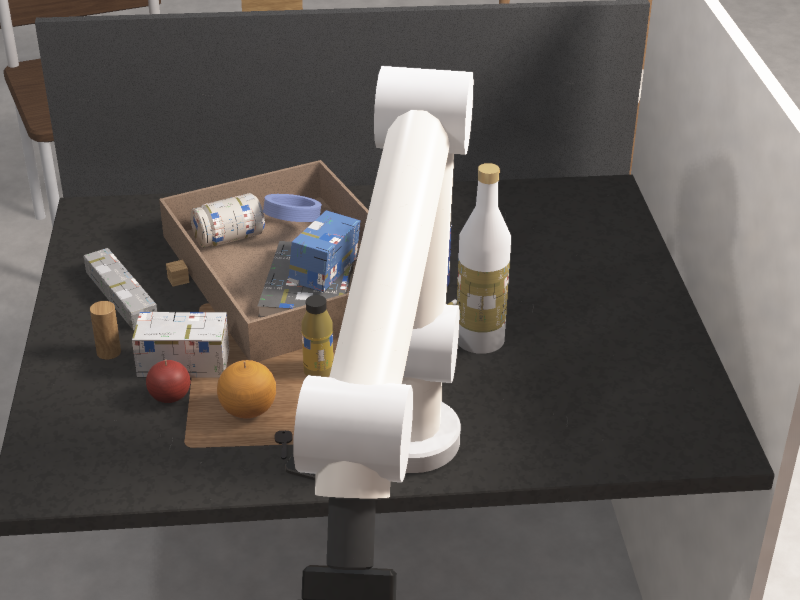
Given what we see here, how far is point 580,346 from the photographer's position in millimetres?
2021

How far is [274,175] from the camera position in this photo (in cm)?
230.4

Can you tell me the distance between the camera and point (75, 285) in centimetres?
214.7

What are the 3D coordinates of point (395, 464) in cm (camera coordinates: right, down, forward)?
(-0.5, 16.7, 133.8)

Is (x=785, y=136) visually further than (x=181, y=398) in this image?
No

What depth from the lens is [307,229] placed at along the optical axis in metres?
2.095

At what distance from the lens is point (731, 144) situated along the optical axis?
1.901m

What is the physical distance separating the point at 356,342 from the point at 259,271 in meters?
0.805

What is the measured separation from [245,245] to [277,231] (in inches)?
2.68

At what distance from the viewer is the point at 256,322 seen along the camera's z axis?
194.3 cm

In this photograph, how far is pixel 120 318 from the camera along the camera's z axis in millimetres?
2073

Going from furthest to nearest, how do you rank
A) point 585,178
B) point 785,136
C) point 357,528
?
point 585,178
point 785,136
point 357,528

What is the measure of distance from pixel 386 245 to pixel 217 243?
0.805 m

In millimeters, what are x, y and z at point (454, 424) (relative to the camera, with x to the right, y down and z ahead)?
(75, 172, 1816)

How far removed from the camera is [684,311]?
209.9cm

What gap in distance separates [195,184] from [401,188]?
1054 mm

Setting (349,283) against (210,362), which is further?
(349,283)
